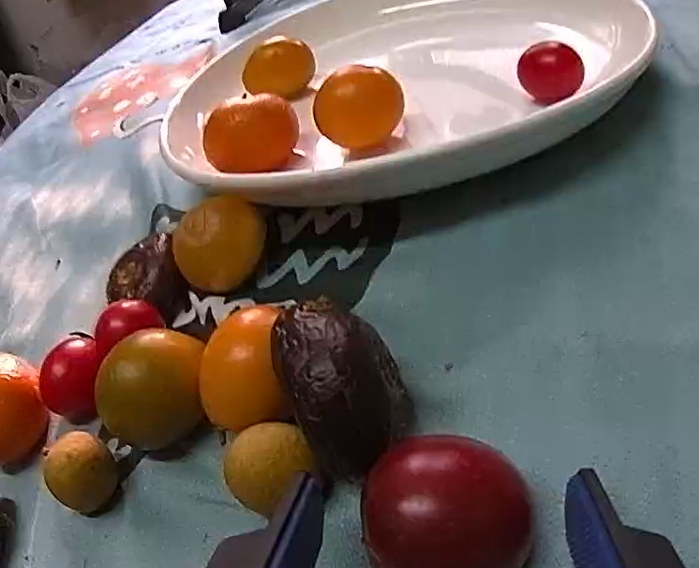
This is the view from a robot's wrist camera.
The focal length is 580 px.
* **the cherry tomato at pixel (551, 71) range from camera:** 22.6 cm
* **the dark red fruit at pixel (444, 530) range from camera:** 10.1 cm
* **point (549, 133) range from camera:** 19.3 cm
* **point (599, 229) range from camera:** 18.3 cm
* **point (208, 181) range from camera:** 22.2 cm
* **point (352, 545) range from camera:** 13.7 cm
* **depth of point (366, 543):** 11.2 cm
